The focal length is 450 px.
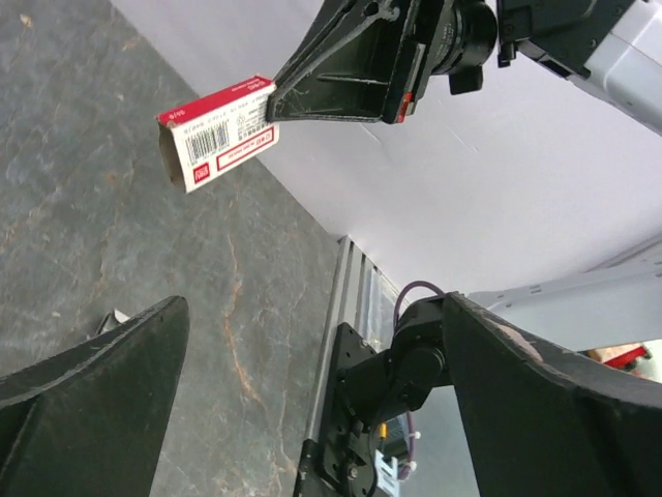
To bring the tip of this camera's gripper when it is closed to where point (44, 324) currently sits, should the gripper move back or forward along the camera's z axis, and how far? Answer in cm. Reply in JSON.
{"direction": "forward", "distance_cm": 11.5}

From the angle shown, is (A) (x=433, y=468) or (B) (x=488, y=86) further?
(B) (x=488, y=86)

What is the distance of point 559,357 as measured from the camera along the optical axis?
0.09 m

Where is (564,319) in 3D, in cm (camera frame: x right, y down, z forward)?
(18.7, 5.7, 36.3)

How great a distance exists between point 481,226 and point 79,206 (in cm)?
55.4

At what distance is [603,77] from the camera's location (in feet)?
1.01

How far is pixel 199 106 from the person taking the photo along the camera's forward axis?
0.22m

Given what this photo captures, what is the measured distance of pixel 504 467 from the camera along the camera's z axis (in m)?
0.10

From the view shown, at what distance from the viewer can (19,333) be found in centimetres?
24.9

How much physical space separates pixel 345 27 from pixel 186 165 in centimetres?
11.7

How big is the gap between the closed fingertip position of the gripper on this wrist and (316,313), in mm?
372

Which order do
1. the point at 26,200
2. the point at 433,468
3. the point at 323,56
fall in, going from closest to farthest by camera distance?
the point at 323,56, the point at 26,200, the point at 433,468

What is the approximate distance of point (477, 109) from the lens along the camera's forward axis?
0.61 m

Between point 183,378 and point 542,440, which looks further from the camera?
point 183,378

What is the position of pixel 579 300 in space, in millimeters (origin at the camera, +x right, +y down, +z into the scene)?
(196, 41, 357)

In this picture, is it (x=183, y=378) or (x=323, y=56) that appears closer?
(x=323, y=56)

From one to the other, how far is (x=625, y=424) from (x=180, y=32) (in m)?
0.66

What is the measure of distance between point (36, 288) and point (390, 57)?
0.26 m

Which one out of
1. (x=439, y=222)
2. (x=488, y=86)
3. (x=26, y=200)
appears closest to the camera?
(x=26, y=200)

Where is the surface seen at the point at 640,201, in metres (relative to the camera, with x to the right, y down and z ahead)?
(0.436, -0.066, 0.637)

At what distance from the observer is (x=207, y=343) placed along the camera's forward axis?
0.36 m

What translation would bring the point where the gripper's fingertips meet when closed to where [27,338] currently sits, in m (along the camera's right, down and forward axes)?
(-0.170, 0.033, 0.102)

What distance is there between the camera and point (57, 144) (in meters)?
0.35

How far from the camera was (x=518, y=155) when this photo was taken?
0.63 metres

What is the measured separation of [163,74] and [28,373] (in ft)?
1.79

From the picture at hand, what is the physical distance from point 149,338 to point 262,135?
0.16m

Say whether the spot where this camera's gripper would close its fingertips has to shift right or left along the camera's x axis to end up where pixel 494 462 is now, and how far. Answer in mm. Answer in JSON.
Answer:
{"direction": "right", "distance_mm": 45}
